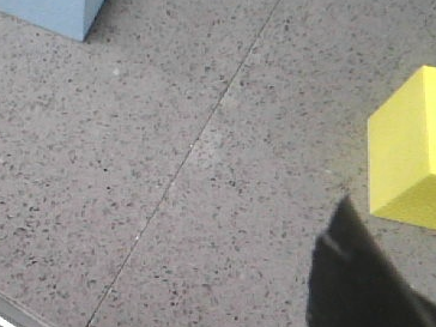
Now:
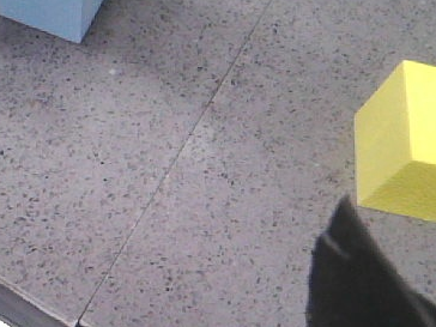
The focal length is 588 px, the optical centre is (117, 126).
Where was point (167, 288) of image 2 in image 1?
[172, 302]
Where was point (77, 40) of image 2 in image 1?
[79, 37]
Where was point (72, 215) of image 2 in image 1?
[74, 225]
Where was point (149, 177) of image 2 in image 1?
[154, 185]
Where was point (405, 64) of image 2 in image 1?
[425, 69]
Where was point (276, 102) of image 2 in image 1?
[286, 104]
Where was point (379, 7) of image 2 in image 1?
[395, 2]
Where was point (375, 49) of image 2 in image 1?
[391, 47]
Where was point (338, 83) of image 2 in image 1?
[351, 83]
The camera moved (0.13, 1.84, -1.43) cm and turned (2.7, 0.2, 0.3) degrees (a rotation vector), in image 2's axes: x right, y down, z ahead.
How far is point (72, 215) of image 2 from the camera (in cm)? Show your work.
Match in image 1: (74, 225)
Lens distortion: small
Corrected for the turn = (74, 225) rotated by (-2.7, -0.2, -0.3) degrees = (72, 254)
Disparity in y = 254 - 215 = 39 px
Pixels from centre = 254 - 126 = 128 px
Depth = (focal length * move down - pixels from centre * move ahead) / disparity = (588 * 1.84 - 128 * (-1.43)) / 39 = (1081.92 - (-183.04)) / 39 = 1264.96 / 39 = 32.4 cm
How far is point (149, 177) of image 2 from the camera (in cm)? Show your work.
Match in image 1: (154, 185)
Lens distortion: small
Corrected for the turn = (154, 185) rotated by (-2.7, -0.2, -0.3) degrees = (153, 213)
Disparity in y = 213 - 177 = 36 px
Pixels from centre = 213 - 126 = 87 px
Depth = (focal length * move down - pixels from centre * move ahead) / disparity = (588 * 1.84 - 87 * (-1.43)) / 36 = (1081.92 - (-124.41)) / 36 = 1206.33 / 36 = 33.5 cm
